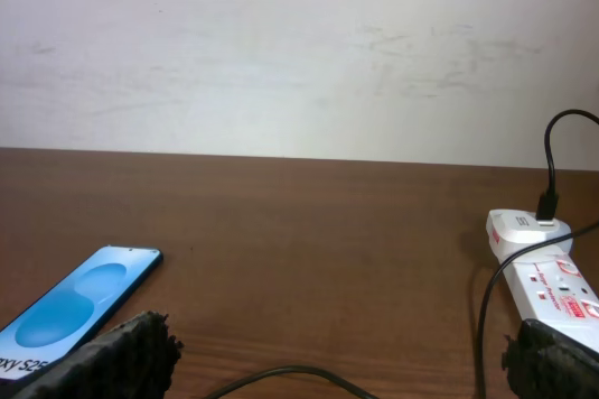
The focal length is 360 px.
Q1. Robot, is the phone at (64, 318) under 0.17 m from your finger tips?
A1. no

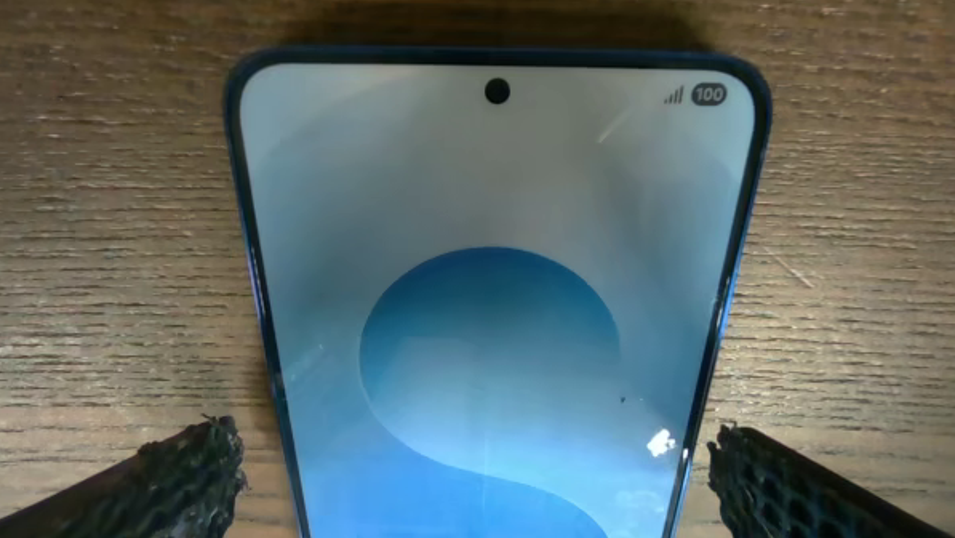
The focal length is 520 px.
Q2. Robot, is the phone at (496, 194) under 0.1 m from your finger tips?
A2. yes

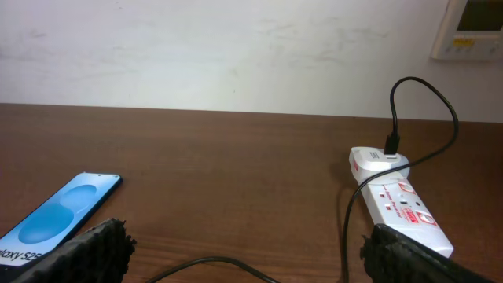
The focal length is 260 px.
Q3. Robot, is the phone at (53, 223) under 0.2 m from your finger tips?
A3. no

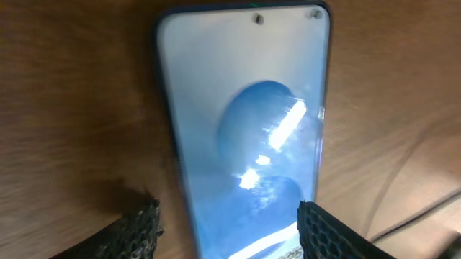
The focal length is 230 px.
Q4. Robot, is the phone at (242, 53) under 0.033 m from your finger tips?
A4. no

